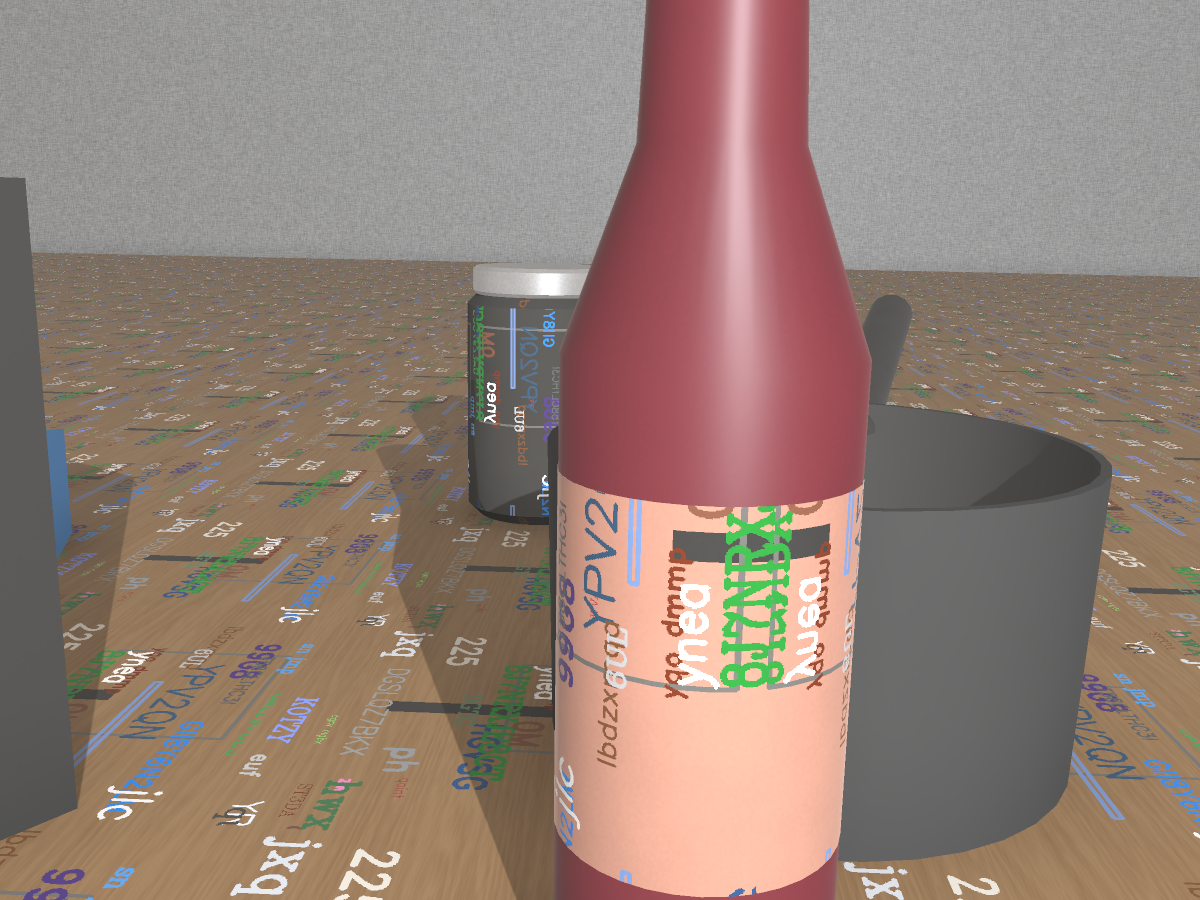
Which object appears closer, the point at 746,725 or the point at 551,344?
the point at 746,725

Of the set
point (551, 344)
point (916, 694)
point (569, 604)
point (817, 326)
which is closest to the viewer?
point (817, 326)

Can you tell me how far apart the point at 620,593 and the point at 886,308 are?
390mm

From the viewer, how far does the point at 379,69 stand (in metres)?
3.523

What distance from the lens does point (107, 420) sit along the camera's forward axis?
0.876 meters

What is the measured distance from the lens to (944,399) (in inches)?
41.49

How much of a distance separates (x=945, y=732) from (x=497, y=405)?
348 millimetres

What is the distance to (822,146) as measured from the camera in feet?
11.495

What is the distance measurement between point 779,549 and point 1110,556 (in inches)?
17.12

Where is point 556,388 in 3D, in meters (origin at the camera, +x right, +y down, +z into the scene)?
(-0.022, -0.032, 0.587)

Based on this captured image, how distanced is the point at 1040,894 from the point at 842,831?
0.050 m

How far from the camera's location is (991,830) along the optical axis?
1.000 feet

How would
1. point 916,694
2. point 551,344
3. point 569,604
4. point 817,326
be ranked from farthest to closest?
1. point 551,344
2. point 916,694
3. point 569,604
4. point 817,326

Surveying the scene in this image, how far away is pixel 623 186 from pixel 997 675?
6.55 inches

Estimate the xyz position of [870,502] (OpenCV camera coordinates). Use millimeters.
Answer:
(104, 20, 436)

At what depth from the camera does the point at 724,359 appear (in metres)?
0.192

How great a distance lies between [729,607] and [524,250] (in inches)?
137.29

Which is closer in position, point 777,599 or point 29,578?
point 777,599

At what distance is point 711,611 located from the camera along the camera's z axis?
20.0cm

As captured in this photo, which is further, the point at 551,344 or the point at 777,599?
the point at 551,344

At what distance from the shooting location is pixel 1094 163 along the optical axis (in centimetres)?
347.4

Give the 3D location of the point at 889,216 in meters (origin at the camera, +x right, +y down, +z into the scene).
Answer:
(0.900, -0.726, 3.536)

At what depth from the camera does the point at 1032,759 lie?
1.011 ft
